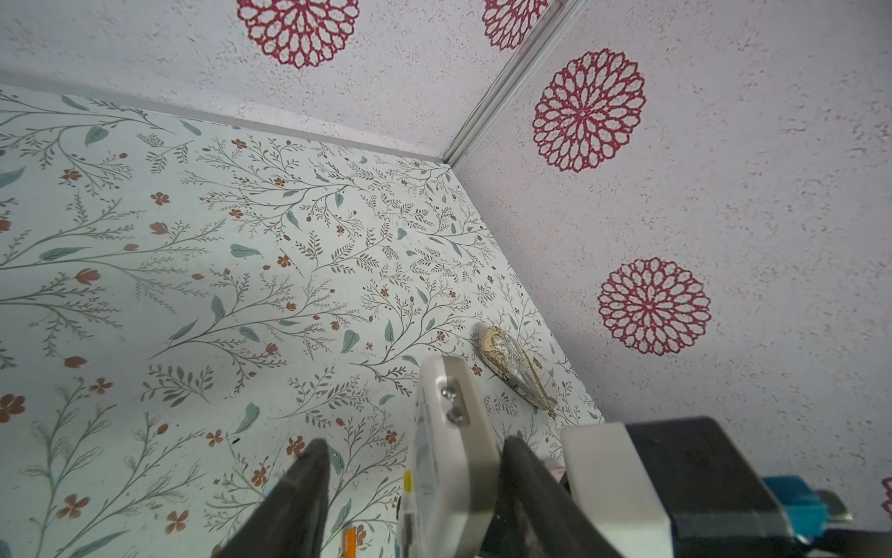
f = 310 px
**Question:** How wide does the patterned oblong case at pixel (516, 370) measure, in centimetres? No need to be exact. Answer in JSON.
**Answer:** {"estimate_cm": 6}

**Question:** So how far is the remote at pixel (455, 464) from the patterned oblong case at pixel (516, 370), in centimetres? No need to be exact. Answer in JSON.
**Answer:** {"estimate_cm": 44}

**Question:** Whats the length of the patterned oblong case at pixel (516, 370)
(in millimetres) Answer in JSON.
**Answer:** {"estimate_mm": 161}

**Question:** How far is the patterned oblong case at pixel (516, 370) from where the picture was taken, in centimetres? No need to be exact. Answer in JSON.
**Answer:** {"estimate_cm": 48}

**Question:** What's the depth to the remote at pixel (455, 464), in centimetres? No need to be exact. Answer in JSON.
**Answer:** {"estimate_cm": 8}

